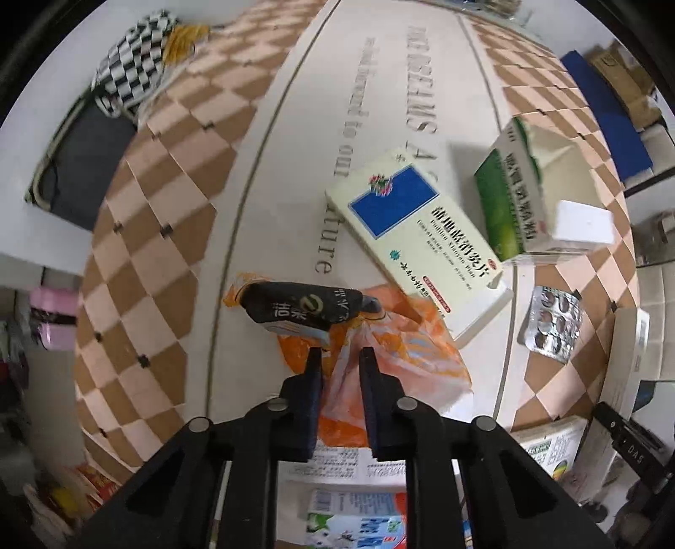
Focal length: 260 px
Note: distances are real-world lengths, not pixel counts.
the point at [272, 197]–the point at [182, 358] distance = 15 cm
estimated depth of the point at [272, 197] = 20 cm
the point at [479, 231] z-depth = 19 cm
